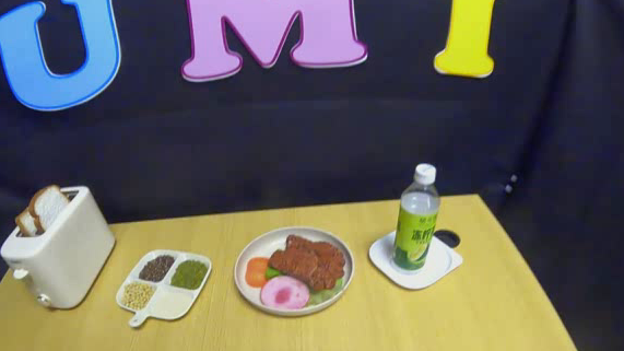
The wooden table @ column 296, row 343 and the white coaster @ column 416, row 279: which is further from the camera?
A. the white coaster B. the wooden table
A

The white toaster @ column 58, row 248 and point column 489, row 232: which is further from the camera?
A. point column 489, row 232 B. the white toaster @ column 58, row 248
A

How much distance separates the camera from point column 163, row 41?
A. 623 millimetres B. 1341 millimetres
A

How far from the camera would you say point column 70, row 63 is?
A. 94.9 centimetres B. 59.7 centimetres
B

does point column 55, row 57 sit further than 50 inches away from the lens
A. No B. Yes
A

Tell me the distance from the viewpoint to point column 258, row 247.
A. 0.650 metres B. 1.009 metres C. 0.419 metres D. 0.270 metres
A

